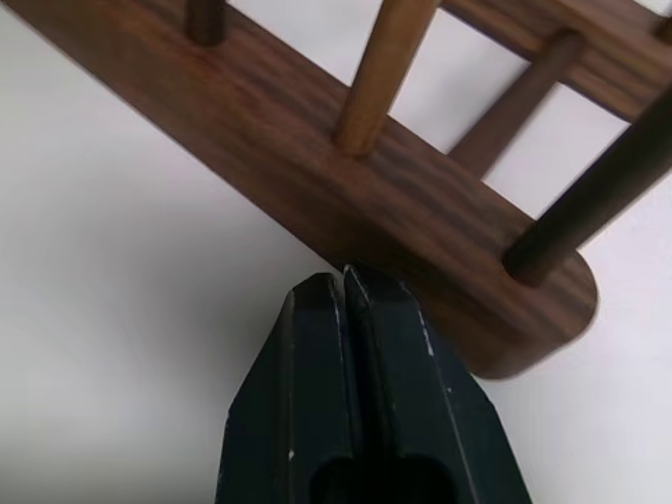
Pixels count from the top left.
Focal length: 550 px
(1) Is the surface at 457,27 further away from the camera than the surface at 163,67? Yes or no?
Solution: Yes.
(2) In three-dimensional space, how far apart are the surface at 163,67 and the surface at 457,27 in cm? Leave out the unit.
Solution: 10.5
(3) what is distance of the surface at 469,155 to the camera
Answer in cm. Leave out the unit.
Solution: 12.6
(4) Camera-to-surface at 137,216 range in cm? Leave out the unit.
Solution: 10.3
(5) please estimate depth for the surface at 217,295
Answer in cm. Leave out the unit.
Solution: 9.8
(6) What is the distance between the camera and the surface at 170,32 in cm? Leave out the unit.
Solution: 10.8
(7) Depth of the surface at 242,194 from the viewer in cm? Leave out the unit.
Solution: 11.5
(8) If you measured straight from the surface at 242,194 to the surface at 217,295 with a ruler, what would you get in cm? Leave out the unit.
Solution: 2.7
